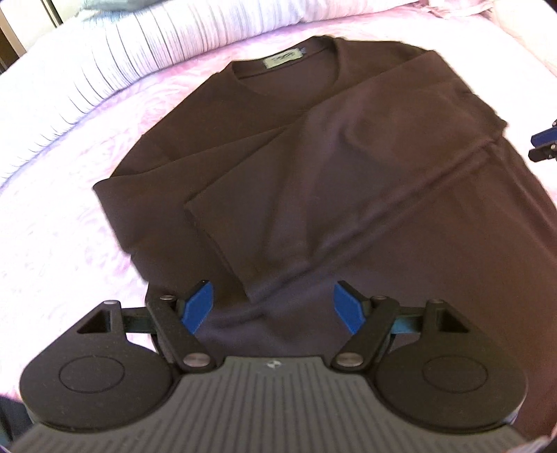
What's the depth of the dark brown sweater seen at (265, 146) in this frame (mm)? Roughly is fine. -> 226 millimeters
Tell me: pixel (240, 188) or pixel (351, 46), which is nearer the camera? -> pixel (240, 188)
What depth would a depth sensor at the camera report for pixel (234, 98) (mm)? Roughly is fine. -> 259 millimeters
What's the camera's distance to pixel (89, 291) (mm)? Roughly is fine. -> 196 millimeters
Looking at this photo, what's the depth of pixel (265, 146) (mm)? Roughly is fine. -> 226 millimeters
Is it pixel (465, 234) or pixel (65, 191) that's closer to the camera? -> pixel (465, 234)
